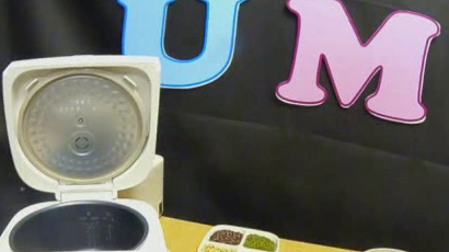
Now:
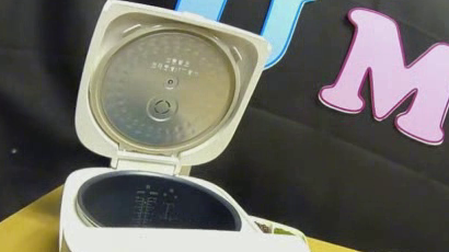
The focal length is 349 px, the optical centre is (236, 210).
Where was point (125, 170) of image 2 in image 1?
[63, 202]
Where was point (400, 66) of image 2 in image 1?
[356, 46]
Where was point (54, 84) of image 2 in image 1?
hidden
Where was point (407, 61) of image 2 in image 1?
[363, 39]
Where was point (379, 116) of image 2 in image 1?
[346, 103]
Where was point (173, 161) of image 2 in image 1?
[109, 187]
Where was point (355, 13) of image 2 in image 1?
[294, 1]
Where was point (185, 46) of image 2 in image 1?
[82, 87]
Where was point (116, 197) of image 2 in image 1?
[62, 226]
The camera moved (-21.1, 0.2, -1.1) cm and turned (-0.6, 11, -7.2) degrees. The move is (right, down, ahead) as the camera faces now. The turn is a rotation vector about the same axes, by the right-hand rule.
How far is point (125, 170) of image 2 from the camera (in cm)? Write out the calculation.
Same point in image 1: (63, 202)
Lens distortion: too large to triangulate
Estimated depth ≈ 46.4 cm
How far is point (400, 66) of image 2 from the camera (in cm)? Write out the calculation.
Same point in image 1: (356, 46)
Lens distortion: too large to triangulate
Estimated depth ≈ 71.7 cm
